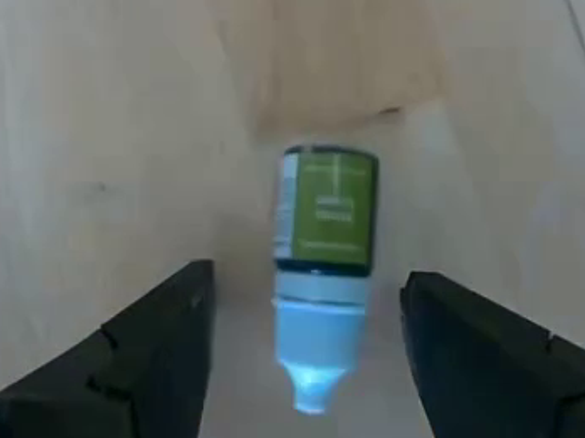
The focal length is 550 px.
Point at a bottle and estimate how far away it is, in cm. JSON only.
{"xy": [326, 272], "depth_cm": 10.4}
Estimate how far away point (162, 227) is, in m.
0.119
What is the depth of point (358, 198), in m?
0.106
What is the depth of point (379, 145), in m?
0.120
